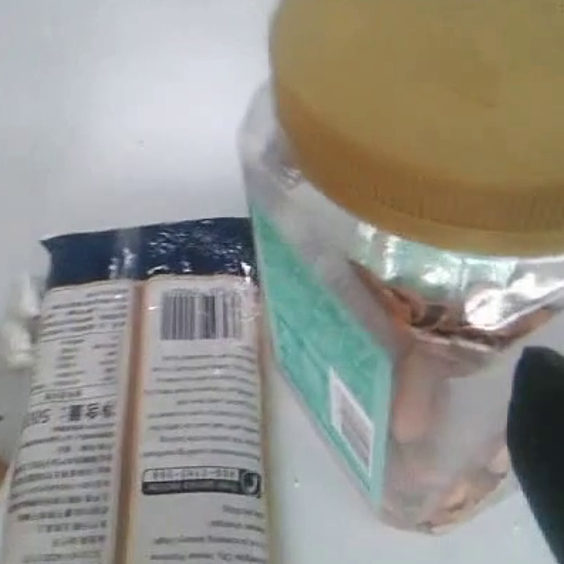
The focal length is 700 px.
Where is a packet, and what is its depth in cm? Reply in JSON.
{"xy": [138, 486], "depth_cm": 22.3}
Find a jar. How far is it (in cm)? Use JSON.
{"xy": [466, 131], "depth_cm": 12.3}
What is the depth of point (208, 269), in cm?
28.0
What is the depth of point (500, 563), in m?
0.221
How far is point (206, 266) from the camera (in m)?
0.281
